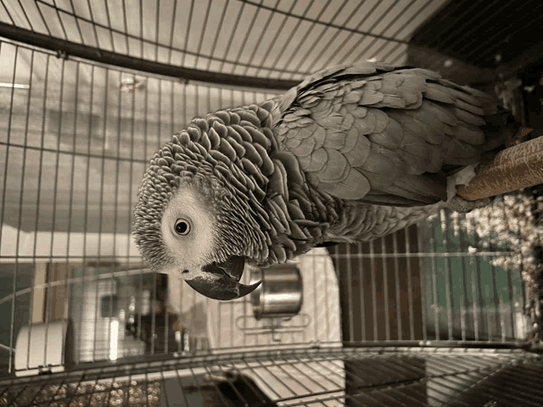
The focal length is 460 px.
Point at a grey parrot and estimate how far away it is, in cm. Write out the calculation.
Location: (309, 171)
Endpoints: (136, 232), (495, 107)
Span in pixels = sqrt((495 - 136)^2 + (232 - 107)^2) = 380 px
Physical span: about 25.0 cm
Distance from the camera = focal length * physical span / span in pixels = 460 * 25.0 / 380 = 30.3 cm
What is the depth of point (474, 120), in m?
0.32
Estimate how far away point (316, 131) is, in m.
0.29
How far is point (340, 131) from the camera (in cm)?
29.2
